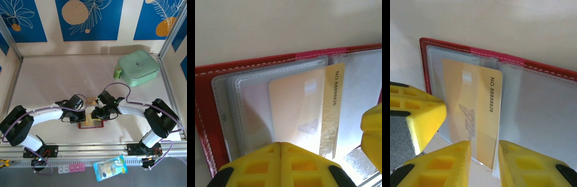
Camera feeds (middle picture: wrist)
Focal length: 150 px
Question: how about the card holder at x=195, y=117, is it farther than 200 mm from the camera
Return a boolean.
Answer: false

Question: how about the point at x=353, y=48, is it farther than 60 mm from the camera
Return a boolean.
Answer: true

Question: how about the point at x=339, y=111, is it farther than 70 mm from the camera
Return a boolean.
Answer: true

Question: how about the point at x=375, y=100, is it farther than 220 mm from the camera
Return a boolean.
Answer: false

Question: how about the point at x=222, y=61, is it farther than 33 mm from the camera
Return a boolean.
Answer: true

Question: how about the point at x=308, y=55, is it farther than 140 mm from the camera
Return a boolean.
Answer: false

